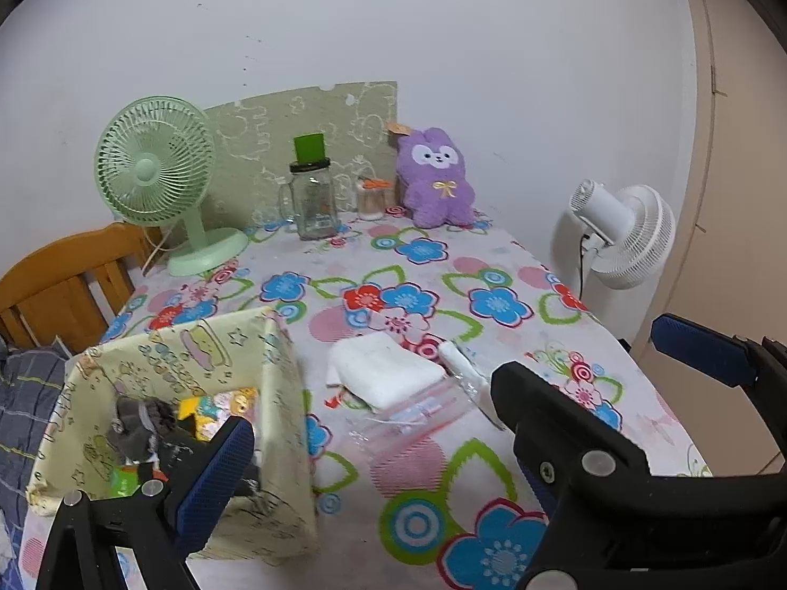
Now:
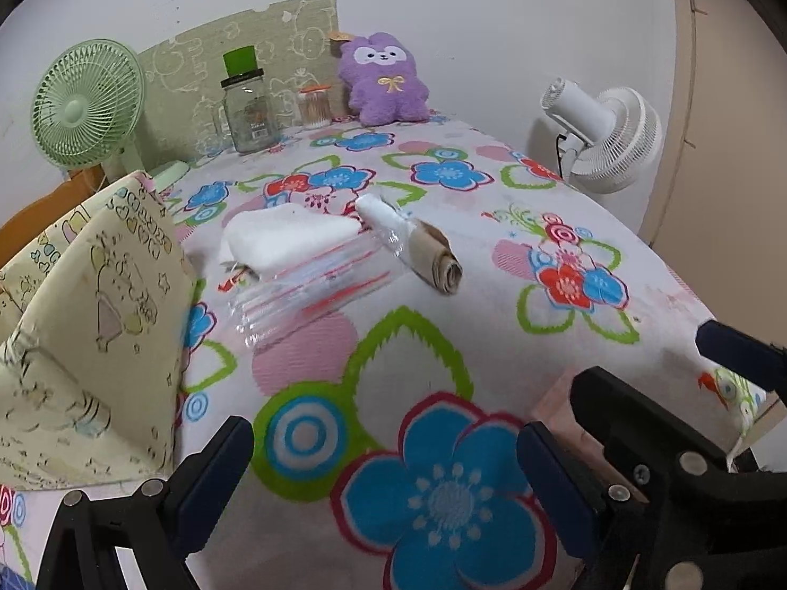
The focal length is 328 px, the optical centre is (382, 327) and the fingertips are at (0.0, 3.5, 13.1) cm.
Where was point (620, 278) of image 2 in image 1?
[618, 411]
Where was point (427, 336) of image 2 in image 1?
[490, 460]
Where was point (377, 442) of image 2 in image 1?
[462, 528]
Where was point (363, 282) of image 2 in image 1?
[448, 418]
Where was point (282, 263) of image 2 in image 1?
[394, 405]
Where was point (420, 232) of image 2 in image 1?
[489, 386]
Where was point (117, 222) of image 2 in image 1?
[280, 374]
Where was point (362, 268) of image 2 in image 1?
[447, 409]
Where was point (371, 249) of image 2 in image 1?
[455, 396]
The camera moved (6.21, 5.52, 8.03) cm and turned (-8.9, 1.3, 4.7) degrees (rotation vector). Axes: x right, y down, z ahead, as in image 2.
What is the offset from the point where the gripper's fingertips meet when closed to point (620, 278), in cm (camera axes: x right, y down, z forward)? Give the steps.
Same point in image 1: (618, 411)
Lens distortion: too large to triangulate
Depth ≈ 17.7 cm
Right of the camera ≈ 16.1 cm
Down from the camera ≈ -3.3 cm
Offset = (right, down, depth) - fingertips = (16.1, -3.3, 17.7) - (0.0, 3.5, 13.1) = (16.1, -6.8, 4.6) cm
Between the fingers? no
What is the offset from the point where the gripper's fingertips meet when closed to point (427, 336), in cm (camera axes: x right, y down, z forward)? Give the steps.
Same point in image 1: (490, 460)
Lens distortion: too large to triangulate
Depth ≈ 16.2 cm
Right of the camera = (x - centre x) * depth / focal length = (427 - 382) * 16.2 / 328 = 2.2 cm
Down from the camera = (y - centre y) * depth / focal length = (336 - 327) * 16.2 / 328 = 0.4 cm
Offset = (right, down, depth) - fingertips = (2.2, 0.4, 16.2) - (0.0, 3.5, 13.1) = (2.2, -3.1, 3.1) cm
Between the fingers? no
